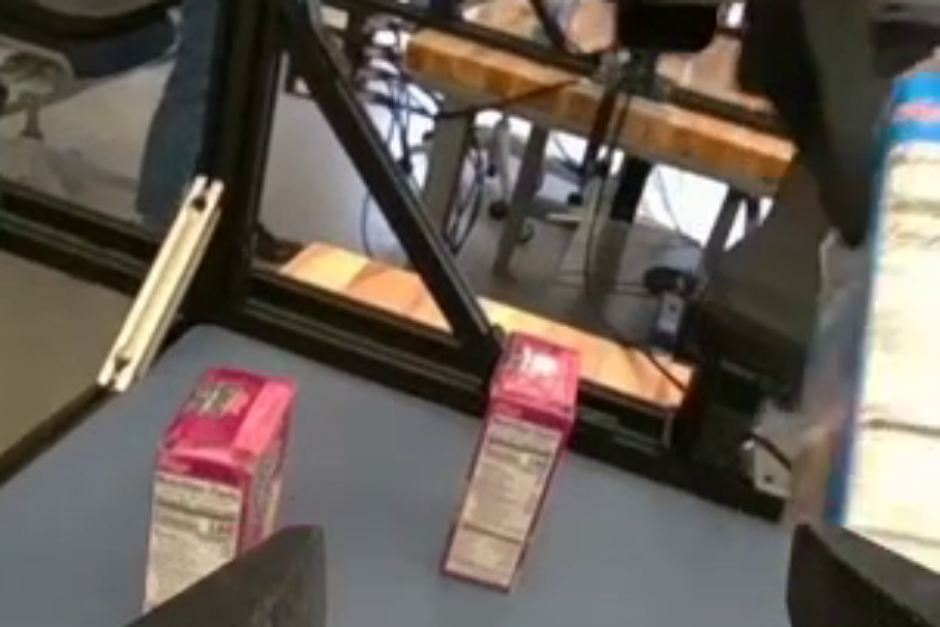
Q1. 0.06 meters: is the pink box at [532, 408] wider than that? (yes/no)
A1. no

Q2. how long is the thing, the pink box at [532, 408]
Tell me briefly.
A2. About 0.134 meters.

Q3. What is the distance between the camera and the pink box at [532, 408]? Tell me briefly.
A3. Close to 0.497 meters.

